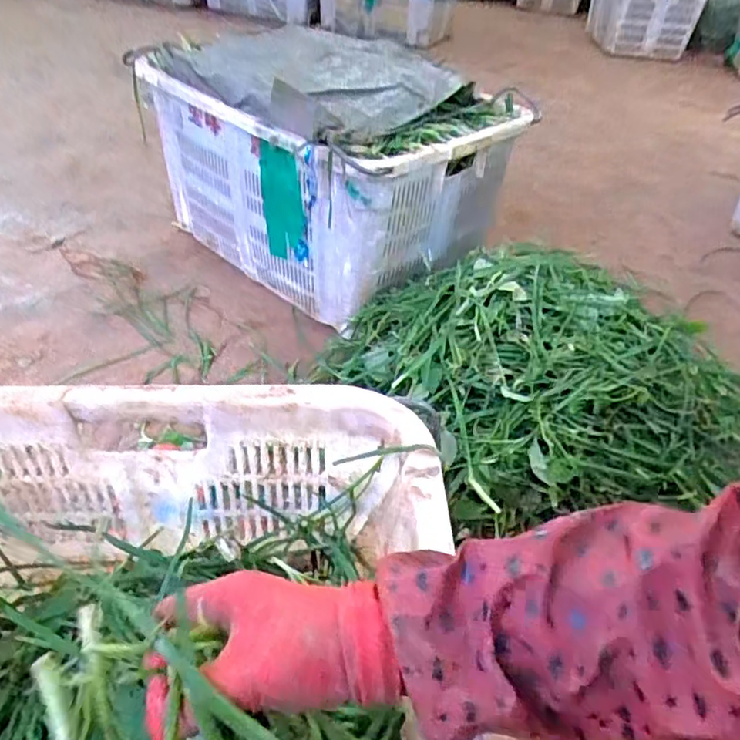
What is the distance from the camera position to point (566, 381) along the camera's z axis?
81.9 cm

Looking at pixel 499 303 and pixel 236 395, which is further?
pixel 499 303

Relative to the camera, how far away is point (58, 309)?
1.151 metres

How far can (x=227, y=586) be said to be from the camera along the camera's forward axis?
31.4 cm

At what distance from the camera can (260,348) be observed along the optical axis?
1097mm

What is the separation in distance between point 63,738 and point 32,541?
34.2 centimetres

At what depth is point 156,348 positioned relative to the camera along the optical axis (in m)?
1.102

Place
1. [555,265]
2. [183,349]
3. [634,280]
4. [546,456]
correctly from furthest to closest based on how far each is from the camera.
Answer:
[634,280]
[183,349]
[555,265]
[546,456]

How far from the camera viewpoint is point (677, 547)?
27.0cm

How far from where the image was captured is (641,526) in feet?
0.995

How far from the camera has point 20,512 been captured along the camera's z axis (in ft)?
1.812

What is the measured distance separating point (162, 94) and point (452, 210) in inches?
23.16

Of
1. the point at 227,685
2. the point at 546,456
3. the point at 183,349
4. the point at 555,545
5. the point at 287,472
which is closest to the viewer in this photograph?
the point at 227,685

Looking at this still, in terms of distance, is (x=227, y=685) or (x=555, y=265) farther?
(x=555, y=265)

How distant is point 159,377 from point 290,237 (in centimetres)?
33.0

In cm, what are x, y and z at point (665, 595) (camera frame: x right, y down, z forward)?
(12.7, 9.7, 26.3)

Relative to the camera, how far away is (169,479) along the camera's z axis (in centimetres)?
55.0

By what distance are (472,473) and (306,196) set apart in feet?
1.690

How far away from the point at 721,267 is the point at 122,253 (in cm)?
134.5

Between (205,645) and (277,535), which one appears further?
(277,535)

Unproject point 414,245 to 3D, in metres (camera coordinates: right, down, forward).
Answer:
(0.075, -0.211, 1.040)

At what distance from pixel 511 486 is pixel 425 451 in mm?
347

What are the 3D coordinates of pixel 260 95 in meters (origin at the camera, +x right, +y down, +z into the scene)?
(-0.179, -0.447, 1.003)
